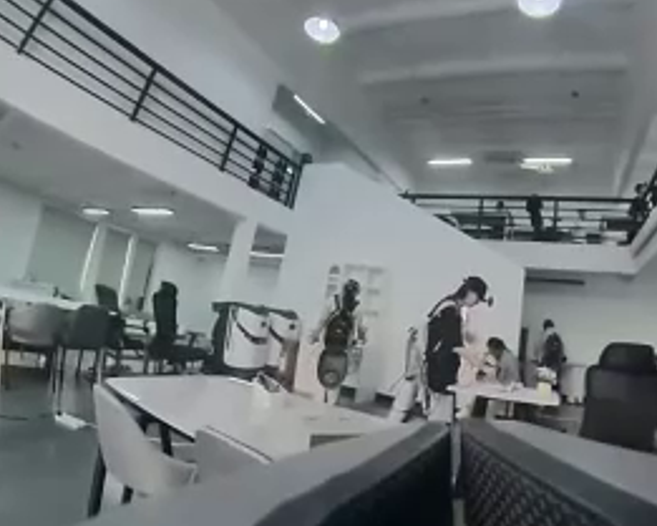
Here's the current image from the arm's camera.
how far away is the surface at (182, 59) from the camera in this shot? 4.78 m
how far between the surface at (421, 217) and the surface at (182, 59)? 3.94 m
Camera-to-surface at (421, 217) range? 5.27 m
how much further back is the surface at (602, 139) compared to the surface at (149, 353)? 2.37 m
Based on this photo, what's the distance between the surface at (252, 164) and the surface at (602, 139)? 7.24 m
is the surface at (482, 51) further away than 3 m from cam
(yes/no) Yes
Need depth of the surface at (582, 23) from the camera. 4.21 m
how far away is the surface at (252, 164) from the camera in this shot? 6.28 m
